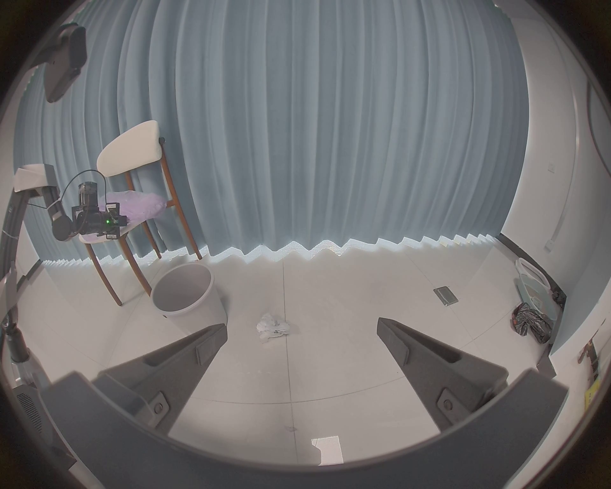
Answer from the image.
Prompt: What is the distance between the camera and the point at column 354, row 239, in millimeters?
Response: 1050 mm

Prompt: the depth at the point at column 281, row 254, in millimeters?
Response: 963 mm

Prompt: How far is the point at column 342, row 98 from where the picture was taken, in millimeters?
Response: 568 mm

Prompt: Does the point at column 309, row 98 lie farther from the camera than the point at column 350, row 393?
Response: yep

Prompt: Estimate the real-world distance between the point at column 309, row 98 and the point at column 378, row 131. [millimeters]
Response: 351 mm

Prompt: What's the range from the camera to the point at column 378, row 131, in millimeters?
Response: 644 mm

